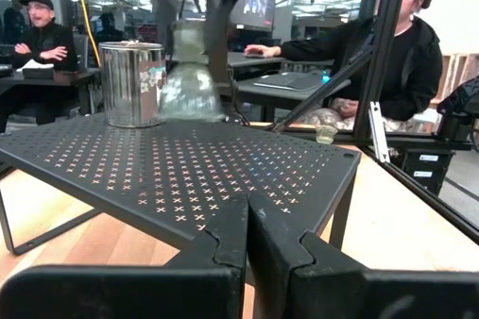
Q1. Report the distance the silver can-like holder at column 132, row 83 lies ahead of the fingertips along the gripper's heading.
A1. 9.9 in more.

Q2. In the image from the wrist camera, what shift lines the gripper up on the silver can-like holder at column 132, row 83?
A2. The offset is 4.1 in to the left and 0.4 in up.

